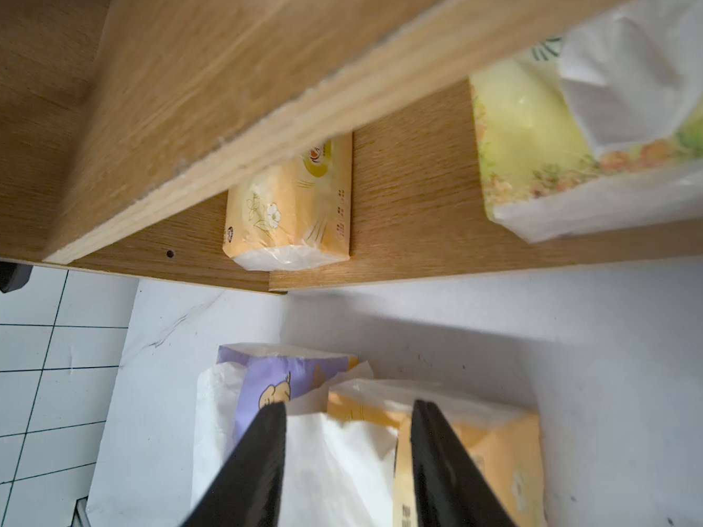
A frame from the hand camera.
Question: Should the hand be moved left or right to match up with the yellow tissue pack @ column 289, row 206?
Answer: left

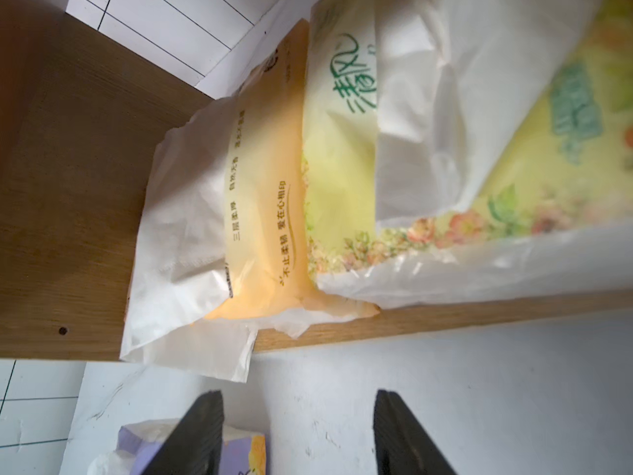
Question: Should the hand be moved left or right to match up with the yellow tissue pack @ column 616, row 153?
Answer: right

